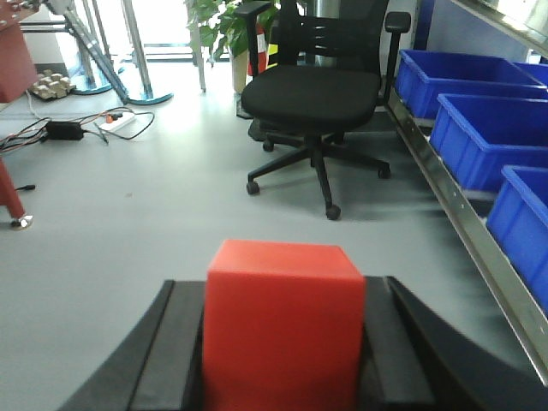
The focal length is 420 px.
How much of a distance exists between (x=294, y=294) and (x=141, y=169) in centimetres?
200.0

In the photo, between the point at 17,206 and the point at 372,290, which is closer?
the point at 372,290

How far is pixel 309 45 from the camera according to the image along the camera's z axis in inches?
70.42

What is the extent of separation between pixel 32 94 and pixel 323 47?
78.66 inches

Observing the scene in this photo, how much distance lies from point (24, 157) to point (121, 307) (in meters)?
1.199

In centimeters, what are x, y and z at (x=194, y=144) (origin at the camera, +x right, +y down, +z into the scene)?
(-39.7, -23.3, 217.2)

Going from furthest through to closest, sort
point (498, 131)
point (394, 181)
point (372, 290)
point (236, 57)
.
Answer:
point (236, 57)
point (394, 181)
point (498, 131)
point (372, 290)

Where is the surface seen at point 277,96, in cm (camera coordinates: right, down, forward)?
(2.1, -34.0, 153.9)

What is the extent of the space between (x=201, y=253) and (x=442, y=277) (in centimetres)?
82.9

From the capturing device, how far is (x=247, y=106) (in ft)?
5.002

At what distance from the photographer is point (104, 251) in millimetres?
1538

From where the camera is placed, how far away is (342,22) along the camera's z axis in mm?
1693

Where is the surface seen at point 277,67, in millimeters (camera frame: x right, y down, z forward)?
(24, -513, 1772)

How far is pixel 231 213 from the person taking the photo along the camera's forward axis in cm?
169.9

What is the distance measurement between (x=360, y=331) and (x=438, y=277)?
1.446 meters

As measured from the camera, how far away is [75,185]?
1889 mm

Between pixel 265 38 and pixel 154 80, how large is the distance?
927 mm

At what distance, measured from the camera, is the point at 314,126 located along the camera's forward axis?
4.724ft

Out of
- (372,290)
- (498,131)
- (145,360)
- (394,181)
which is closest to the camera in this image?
(145,360)

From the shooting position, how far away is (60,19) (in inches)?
86.29

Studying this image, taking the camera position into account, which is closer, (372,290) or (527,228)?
(372,290)

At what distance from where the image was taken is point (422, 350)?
0.083m
